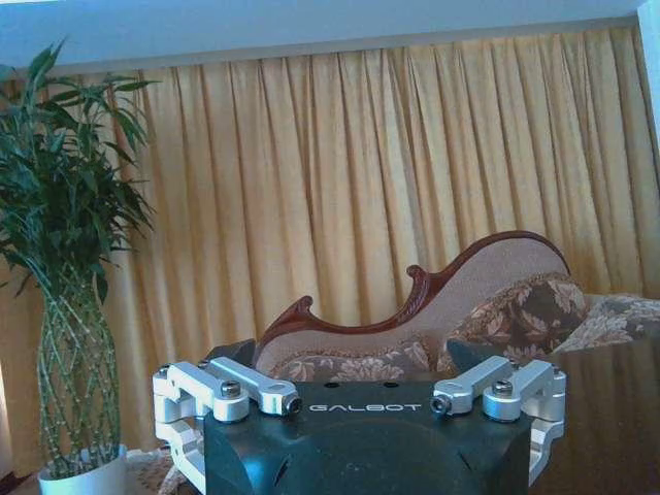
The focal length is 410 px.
the spot at (221, 240) camera depth = 2.47 m
depth to the spot at (518, 59) = 2.69 m
nearer to lens (the spot at (386, 362) / the spot at (418, 225)) = the spot at (386, 362)
